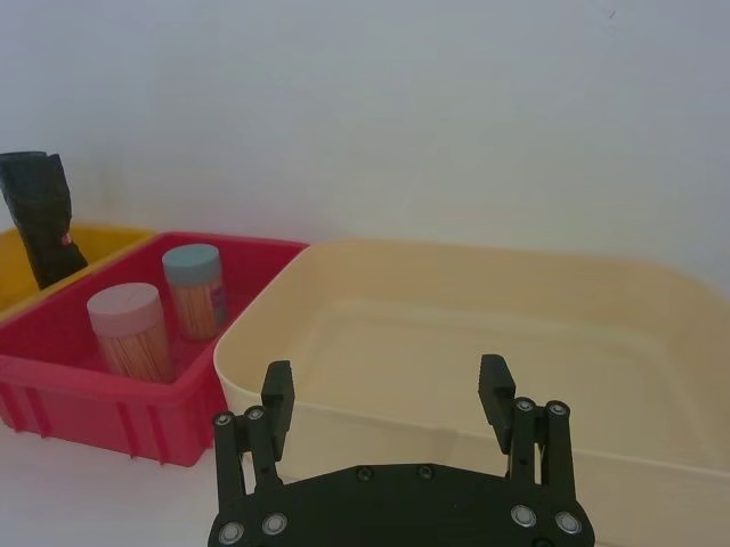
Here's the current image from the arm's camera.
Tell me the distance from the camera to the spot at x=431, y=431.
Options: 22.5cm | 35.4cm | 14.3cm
22.5cm
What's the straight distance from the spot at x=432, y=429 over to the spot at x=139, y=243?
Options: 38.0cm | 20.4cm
38.0cm
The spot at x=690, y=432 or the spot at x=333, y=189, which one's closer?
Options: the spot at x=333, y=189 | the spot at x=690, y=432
the spot at x=690, y=432
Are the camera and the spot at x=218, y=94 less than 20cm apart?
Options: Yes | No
No
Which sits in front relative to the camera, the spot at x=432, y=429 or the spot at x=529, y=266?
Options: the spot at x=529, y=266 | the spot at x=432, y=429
the spot at x=432, y=429
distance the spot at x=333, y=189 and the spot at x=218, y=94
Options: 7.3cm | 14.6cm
14.6cm
